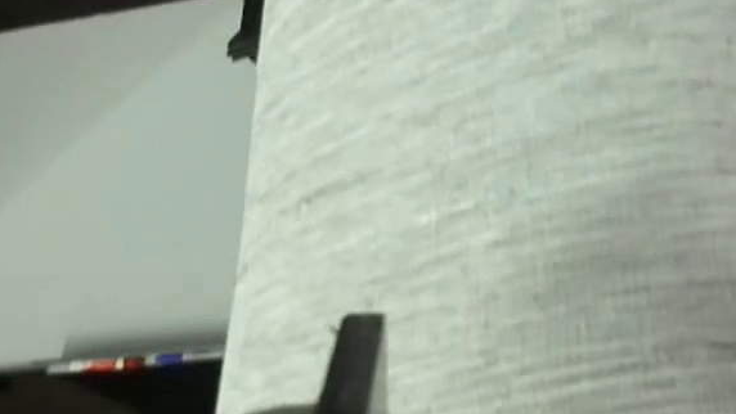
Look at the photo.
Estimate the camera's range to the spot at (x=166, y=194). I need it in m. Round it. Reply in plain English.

From the lens, the spot at (x=166, y=194) is about 2.0 meters away.

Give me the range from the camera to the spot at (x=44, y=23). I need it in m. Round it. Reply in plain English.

From the lens, the spot at (x=44, y=23) is about 2.3 meters away.

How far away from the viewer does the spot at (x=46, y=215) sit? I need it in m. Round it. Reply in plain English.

From where the picture was taken, the spot at (x=46, y=215) is about 2.0 meters away.

